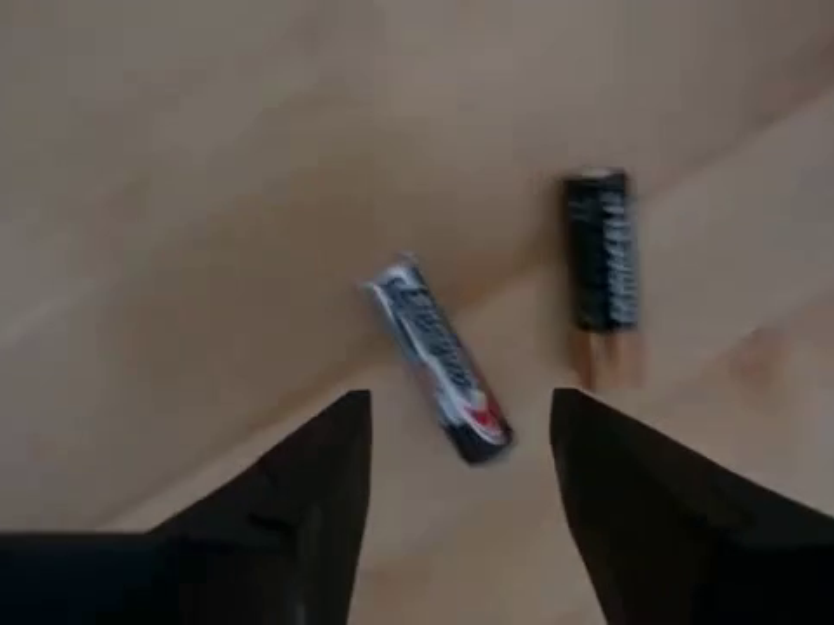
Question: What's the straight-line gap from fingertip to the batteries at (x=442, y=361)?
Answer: 0.017 meters

